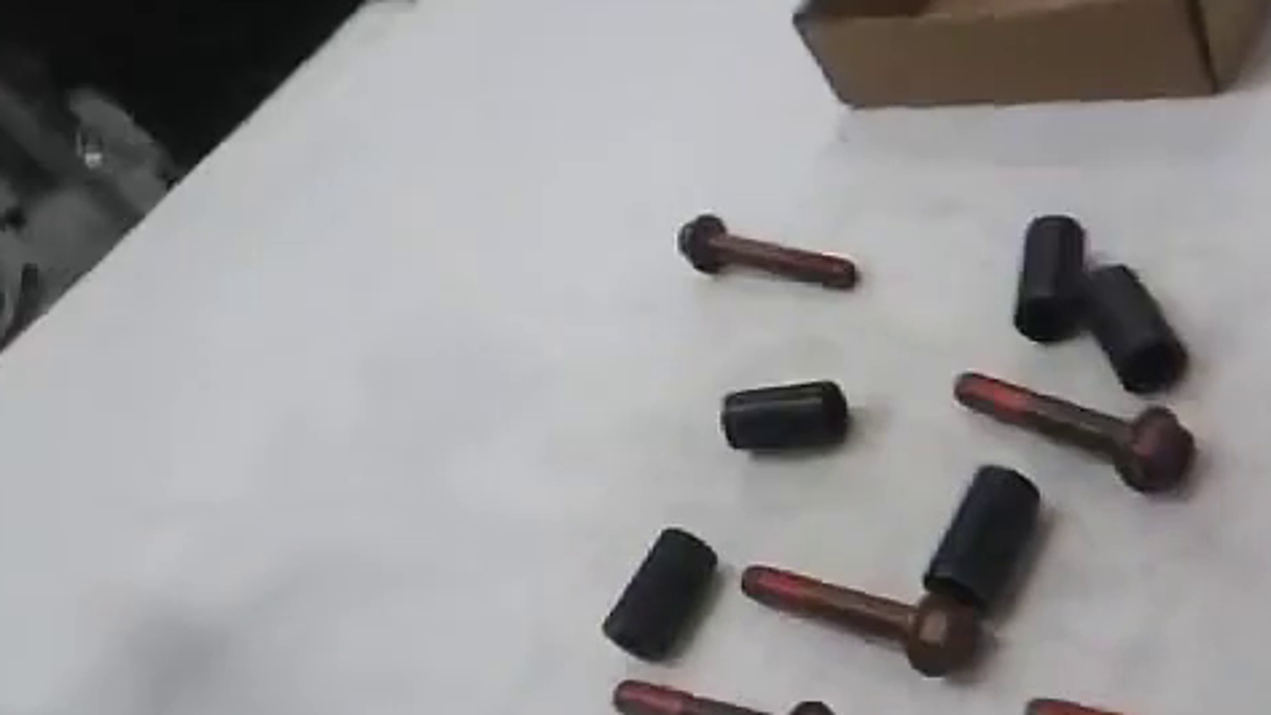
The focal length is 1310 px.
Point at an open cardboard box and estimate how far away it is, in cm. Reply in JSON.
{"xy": [1052, 9], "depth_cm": 39.9}
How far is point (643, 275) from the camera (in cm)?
47.7
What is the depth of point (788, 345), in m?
0.41
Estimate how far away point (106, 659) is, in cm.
47.7
